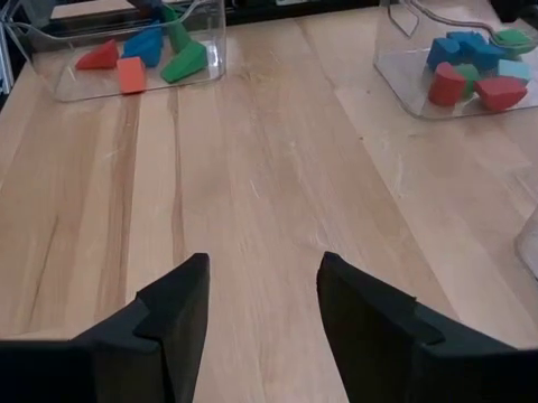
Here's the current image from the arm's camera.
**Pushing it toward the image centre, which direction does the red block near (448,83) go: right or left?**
left

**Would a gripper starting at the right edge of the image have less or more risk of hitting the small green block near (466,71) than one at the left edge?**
more

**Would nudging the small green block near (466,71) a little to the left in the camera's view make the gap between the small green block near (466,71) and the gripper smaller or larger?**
smaller

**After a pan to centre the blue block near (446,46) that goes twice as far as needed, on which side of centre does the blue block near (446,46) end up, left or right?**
left

